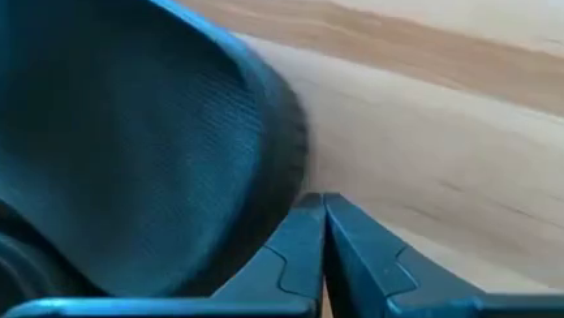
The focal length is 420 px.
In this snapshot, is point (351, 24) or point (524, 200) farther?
point (351, 24)

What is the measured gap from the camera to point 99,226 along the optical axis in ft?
0.501

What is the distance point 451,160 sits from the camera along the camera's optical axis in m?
0.121

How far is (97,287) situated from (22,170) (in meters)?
0.059

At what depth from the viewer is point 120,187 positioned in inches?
6.00

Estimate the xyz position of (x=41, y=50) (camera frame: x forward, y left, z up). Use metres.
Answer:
(0.169, 0.098, 0.044)

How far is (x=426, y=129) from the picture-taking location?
125 mm

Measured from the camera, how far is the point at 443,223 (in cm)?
11.9

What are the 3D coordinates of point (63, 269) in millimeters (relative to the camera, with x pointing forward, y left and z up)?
(156, 80, -40)

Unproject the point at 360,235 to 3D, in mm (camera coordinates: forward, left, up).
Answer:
(80, -15, -14)

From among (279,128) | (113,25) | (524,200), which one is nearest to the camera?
(524,200)

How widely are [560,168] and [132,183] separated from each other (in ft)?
0.438

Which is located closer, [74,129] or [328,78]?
[328,78]

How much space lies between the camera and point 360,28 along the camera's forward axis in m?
0.137

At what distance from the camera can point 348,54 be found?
0.450ft

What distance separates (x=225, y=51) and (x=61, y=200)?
0.279ft

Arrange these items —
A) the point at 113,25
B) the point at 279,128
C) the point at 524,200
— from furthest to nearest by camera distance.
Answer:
the point at 113,25 → the point at 279,128 → the point at 524,200

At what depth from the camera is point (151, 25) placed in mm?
153

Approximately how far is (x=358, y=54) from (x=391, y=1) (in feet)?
0.066

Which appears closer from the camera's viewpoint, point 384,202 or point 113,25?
point 384,202

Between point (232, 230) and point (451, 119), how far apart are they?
0.241 ft

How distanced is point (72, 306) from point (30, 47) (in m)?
0.169

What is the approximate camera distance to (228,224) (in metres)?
0.132
